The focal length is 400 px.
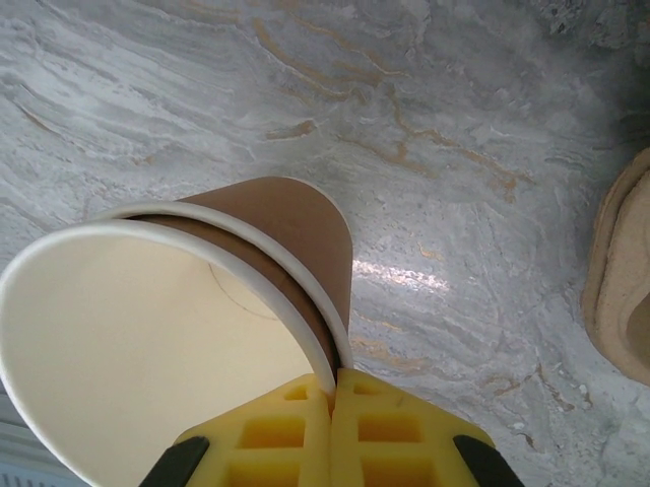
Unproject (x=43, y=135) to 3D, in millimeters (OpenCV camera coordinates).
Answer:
(-151, -58, 209)

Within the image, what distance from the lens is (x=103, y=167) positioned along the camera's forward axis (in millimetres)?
210

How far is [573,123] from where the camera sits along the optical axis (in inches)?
6.59

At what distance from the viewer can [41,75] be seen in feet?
0.648

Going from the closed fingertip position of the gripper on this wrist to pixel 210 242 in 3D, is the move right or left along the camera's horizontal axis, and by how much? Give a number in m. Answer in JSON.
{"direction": "left", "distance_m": 0.023}

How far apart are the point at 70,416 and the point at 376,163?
0.491ft

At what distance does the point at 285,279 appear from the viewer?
0.081m

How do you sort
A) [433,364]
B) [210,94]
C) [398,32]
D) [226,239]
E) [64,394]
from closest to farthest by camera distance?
[226,239]
[64,394]
[398,32]
[210,94]
[433,364]

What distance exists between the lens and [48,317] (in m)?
0.101

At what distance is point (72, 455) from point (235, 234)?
0.082 metres

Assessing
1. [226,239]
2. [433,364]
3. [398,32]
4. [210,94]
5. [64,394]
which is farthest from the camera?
[433,364]

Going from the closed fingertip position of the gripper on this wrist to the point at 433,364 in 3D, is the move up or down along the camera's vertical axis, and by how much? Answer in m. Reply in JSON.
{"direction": "down", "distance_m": 0.033}

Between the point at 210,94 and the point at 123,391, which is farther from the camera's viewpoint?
the point at 210,94

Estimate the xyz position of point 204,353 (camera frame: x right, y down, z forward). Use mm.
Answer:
(-44, 40, 143)

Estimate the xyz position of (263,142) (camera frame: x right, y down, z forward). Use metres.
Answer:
(-0.030, -0.049, 0.192)

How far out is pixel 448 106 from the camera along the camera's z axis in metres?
0.173

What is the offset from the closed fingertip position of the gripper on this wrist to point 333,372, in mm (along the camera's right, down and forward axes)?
(0, -8, -9)

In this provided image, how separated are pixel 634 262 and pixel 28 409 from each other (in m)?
0.190

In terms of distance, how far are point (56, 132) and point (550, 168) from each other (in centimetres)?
24.6

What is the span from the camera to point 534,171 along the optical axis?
0.581ft

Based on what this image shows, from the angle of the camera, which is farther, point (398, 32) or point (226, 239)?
point (398, 32)

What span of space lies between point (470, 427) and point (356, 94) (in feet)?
0.487

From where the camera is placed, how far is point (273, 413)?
7.2 centimetres

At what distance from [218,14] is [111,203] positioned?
0.115 metres

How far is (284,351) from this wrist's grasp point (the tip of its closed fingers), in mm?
56

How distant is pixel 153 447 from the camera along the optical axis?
12.0cm

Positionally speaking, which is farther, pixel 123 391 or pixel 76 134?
pixel 76 134
